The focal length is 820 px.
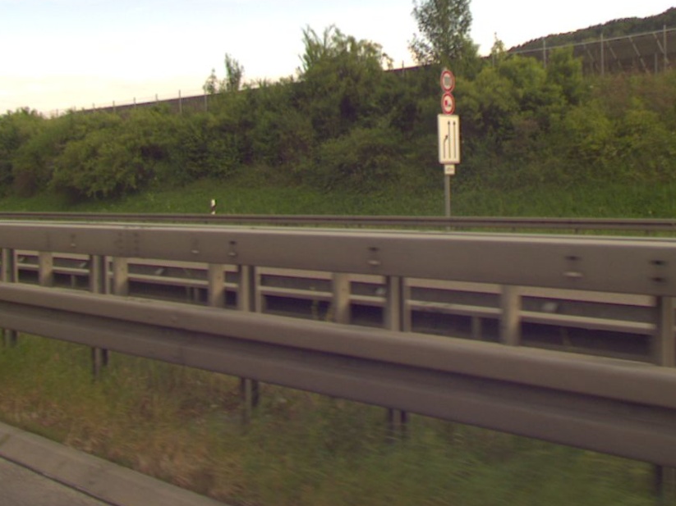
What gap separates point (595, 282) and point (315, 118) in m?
35.3

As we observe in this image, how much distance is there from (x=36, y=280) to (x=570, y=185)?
879 inches

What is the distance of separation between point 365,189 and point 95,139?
62.3 feet

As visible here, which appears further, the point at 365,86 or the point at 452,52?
the point at 365,86

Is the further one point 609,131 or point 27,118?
point 27,118

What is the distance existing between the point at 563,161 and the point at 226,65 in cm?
2404

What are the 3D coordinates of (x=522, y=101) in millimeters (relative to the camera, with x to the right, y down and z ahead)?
(7060, -5637, 30906)

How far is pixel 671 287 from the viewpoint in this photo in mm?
2901

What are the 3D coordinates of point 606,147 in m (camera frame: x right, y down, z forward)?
(8.93, -3.44, 26.96)

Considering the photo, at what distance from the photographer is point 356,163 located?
113 ft

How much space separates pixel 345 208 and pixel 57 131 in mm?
23765

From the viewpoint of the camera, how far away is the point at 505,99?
3063 centimetres

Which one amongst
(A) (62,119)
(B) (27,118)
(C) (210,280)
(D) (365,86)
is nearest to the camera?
(C) (210,280)

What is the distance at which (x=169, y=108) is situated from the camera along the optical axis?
4821 centimetres

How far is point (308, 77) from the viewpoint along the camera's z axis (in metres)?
39.5

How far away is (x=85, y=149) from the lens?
4540 centimetres

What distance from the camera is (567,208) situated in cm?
2708

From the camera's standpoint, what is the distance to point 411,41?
37454 mm

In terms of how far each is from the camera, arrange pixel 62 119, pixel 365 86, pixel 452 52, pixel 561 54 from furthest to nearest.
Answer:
pixel 62 119 > pixel 365 86 > pixel 452 52 > pixel 561 54

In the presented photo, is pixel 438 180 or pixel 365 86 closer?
pixel 438 180

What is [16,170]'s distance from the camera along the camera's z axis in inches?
2013

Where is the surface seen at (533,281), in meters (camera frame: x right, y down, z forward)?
(0.79, 0.11, 3.31)

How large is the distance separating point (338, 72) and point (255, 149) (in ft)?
18.7
